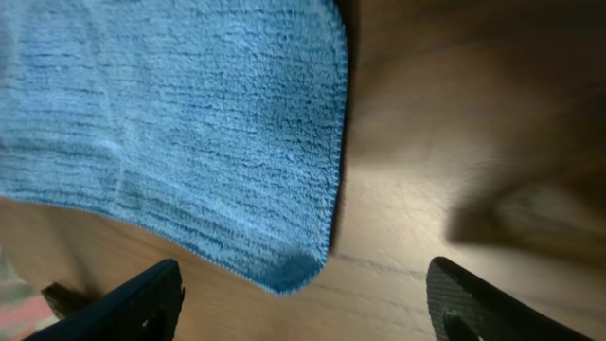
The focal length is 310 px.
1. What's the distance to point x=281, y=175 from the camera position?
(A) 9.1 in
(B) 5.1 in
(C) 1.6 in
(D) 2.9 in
B
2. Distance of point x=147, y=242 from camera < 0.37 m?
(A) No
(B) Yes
B
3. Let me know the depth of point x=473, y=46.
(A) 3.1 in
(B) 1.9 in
A
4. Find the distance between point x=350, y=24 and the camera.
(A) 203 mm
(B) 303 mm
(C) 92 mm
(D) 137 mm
C
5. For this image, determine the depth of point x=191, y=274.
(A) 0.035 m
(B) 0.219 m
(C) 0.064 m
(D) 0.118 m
B
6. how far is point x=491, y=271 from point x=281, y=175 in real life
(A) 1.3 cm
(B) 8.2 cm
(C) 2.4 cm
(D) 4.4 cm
B
